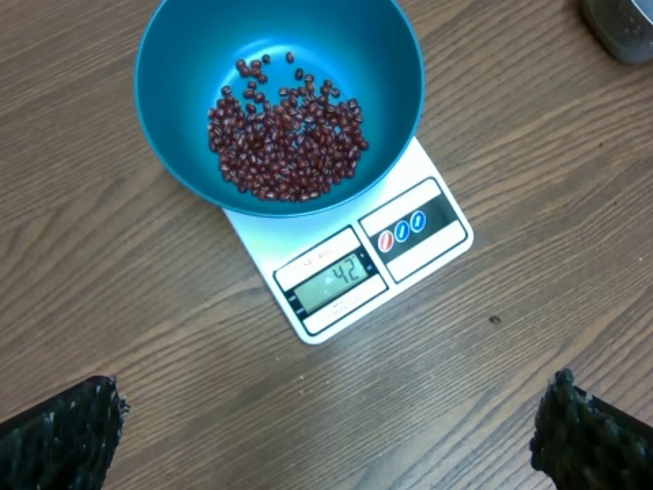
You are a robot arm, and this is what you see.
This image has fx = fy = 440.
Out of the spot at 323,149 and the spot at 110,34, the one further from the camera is the spot at 110,34.
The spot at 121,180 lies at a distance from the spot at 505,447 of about 14.0 in.
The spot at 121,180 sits 13.7 in from the camera.
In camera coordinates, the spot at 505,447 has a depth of 12.8 in.
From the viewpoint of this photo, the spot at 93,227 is 13.4 in away.
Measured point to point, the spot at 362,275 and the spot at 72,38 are 12.0 in apart.
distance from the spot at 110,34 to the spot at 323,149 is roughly 8.4 in
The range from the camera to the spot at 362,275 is 12.7 in.
